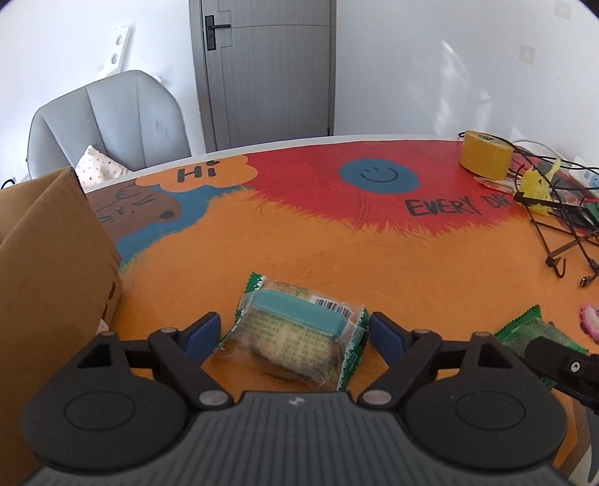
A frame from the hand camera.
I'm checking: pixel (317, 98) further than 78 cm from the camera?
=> yes
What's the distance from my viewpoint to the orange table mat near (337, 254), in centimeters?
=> approx. 20.9 cm
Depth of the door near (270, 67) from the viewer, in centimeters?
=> approx. 143.6 cm
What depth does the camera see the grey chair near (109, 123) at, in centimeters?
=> approx. 60.1 cm
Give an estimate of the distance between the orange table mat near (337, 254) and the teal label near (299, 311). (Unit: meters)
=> approx. 0.076 m
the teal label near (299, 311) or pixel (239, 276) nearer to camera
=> the teal label near (299, 311)
